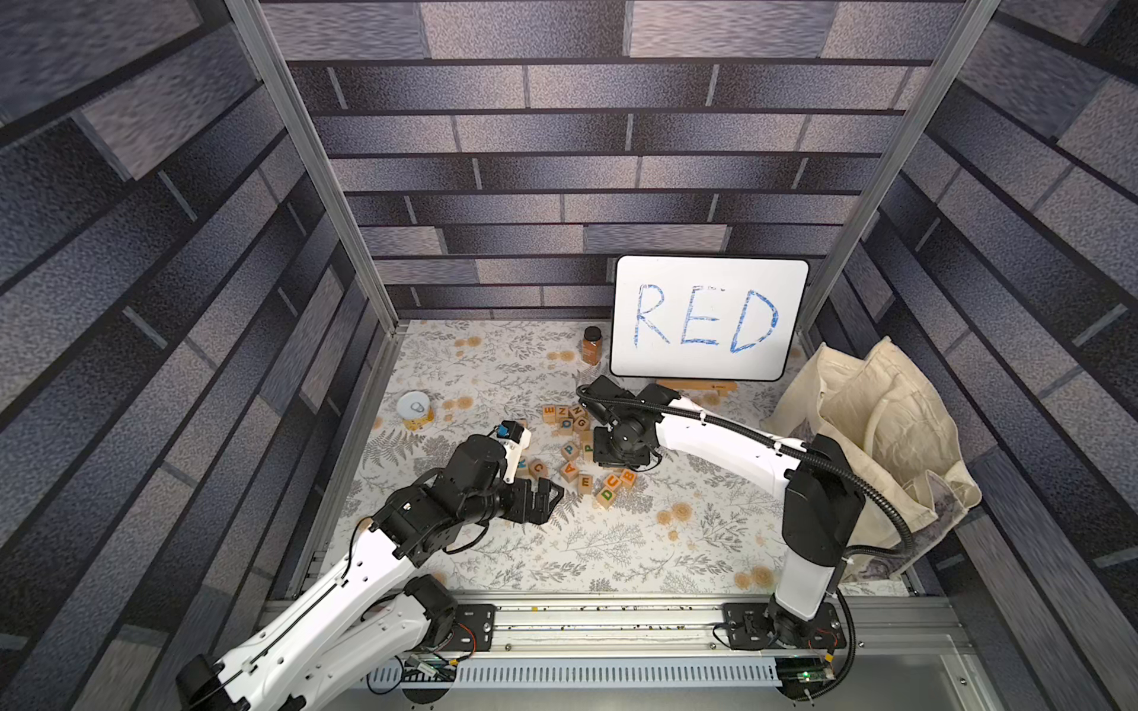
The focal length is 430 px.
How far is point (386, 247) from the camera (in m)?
1.081
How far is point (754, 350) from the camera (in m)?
1.009
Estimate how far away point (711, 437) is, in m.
0.540
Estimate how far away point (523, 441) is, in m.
0.688
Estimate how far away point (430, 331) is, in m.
1.219
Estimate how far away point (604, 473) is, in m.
0.941
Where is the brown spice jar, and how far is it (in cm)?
(592, 343), 108.1 cm
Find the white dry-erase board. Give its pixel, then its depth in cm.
(673, 317), 98.0 cm
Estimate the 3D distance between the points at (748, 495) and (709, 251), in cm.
60.0
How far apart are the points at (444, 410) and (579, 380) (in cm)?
34.4
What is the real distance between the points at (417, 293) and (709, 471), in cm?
89.2
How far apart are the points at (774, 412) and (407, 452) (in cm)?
84.7
